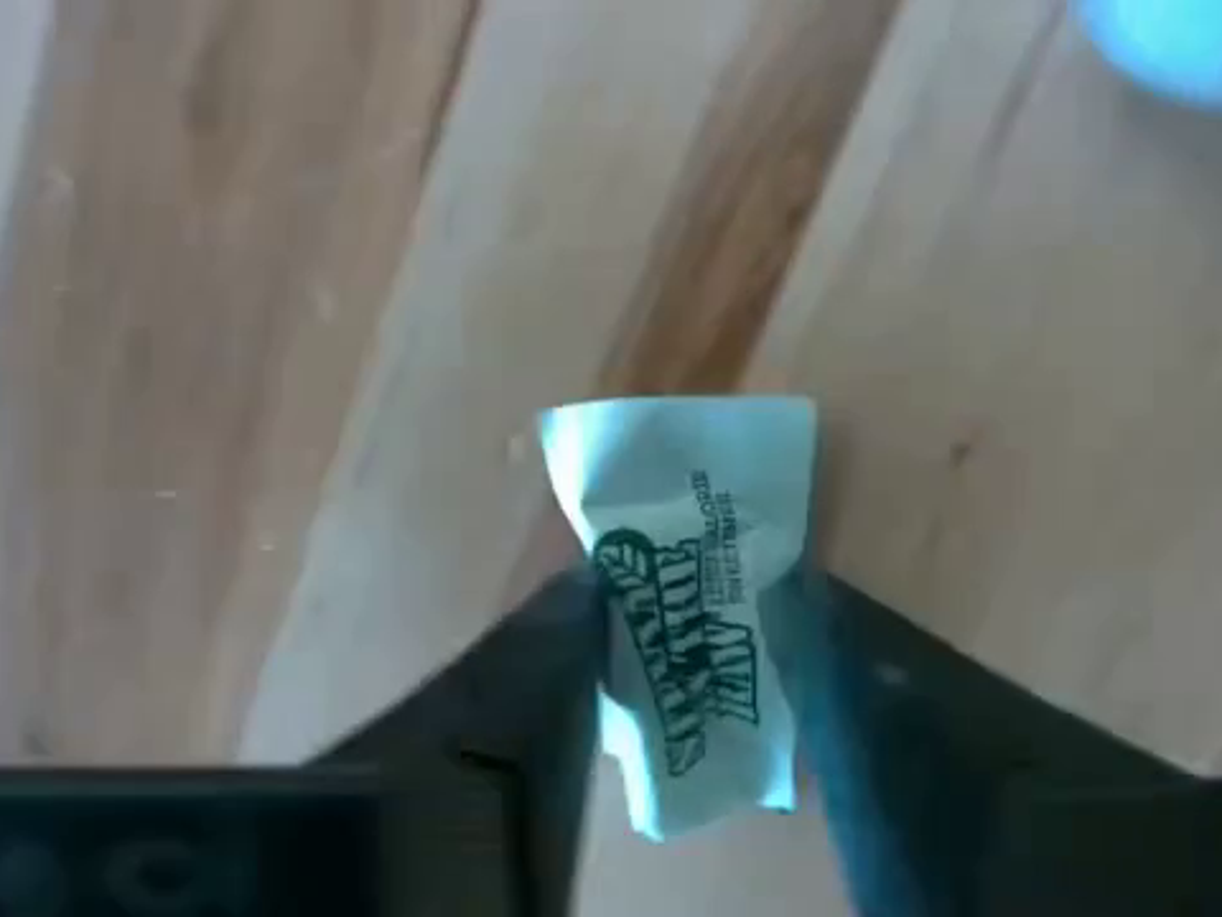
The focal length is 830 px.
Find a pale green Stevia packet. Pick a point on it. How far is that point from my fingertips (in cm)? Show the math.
Where the fingertips would meet: at (706, 611), depth ≈ 11.0 cm
Pale green Stevia packet: at (678, 469), depth ≈ 8.6 cm
Forward = object depth - fingertip depth = 8.6 - 11.0 = -2.4 cm
Right of the fingertips ≈ -0.5 cm
Down from the fingertips ≈ -1.9 cm
Total distance = √(forward² + right² + down²) = √((-2.4)² + (-0.5)² + (-1.9)²) = 3.1 cm
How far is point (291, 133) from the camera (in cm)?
8.3
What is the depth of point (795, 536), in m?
0.090
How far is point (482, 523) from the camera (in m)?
0.094
